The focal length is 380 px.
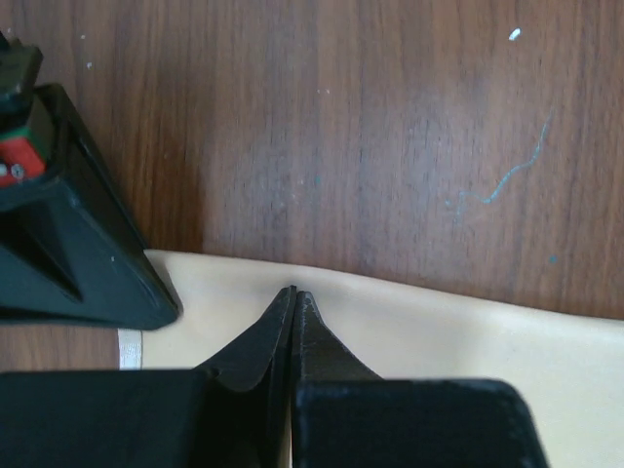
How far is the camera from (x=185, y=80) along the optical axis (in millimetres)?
157

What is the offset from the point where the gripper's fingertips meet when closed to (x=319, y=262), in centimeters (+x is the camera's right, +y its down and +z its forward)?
(0.9, -1.4, 0.8)

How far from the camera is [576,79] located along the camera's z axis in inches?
5.94

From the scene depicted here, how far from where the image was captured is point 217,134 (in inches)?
6.18

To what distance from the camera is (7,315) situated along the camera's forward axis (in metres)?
0.11

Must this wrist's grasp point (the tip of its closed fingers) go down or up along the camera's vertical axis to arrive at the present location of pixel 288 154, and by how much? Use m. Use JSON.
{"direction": "up", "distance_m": 0.058}

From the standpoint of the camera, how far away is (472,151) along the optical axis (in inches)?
6.02

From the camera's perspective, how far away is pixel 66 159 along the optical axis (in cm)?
9.0

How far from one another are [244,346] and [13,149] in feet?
0.20

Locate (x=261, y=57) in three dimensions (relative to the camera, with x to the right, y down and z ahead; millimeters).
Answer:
(-23, -74, 156)

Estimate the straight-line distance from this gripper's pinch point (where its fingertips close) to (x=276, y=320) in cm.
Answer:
4.0

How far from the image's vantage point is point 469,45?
15.2 cm

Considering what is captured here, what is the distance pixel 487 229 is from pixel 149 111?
148 mm

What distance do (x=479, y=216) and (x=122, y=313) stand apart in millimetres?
140

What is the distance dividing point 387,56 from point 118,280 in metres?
0.13

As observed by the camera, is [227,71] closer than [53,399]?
No

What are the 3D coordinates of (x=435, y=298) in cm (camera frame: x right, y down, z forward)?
(4.7, 2.5, 15.3)

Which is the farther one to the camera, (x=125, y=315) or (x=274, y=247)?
(x=274, y=247)

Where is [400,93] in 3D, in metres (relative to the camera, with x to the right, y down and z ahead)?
(0.033, -0.058, 0.154)

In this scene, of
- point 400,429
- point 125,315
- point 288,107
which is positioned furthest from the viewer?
point 288,107

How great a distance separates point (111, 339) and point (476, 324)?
0.500 ft

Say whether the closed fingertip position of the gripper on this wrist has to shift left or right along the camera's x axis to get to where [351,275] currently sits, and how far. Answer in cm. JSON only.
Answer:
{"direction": "right", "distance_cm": 2.2}

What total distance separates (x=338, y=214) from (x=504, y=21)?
102mm

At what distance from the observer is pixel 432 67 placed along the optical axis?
0.15 metres

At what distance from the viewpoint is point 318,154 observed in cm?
15.5

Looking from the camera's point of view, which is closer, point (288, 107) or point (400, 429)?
point (400, 429)

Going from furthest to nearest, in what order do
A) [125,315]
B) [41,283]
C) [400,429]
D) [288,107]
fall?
[288,107] > [125,315] > [41,283] > [400,429]
